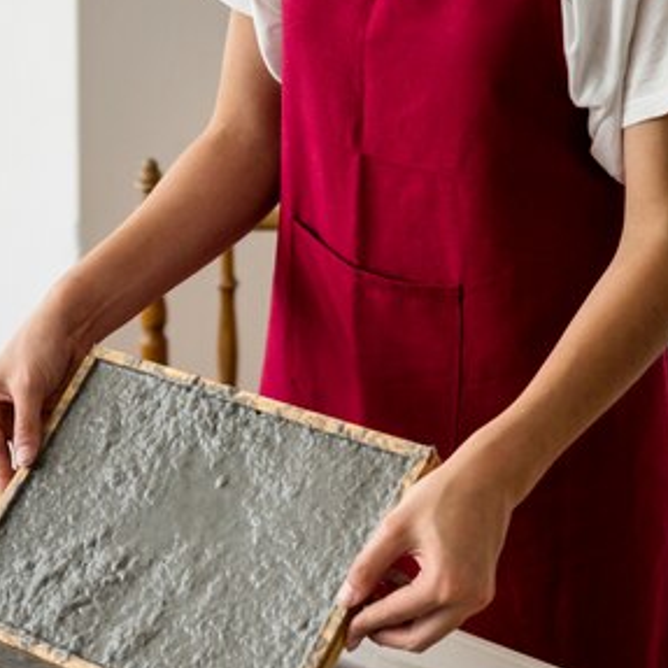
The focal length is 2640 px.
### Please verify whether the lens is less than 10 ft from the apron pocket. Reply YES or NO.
YES

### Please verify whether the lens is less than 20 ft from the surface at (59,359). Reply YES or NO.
YES

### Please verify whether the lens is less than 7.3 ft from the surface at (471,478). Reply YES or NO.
YES

